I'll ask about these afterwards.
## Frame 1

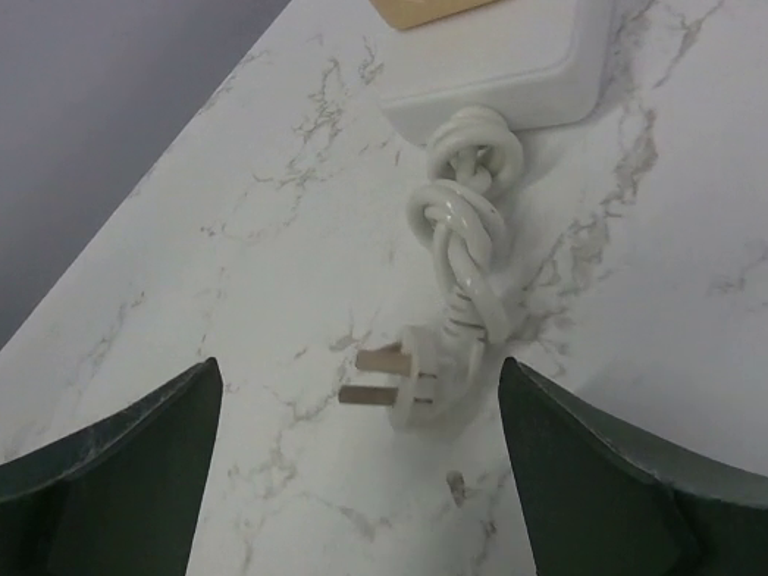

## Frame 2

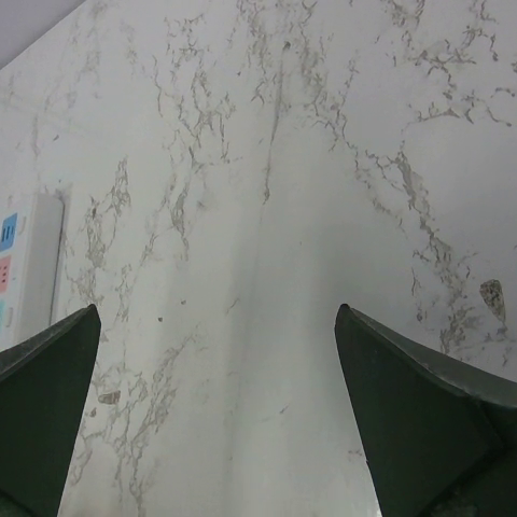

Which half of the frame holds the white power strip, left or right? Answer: left
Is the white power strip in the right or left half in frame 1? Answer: right
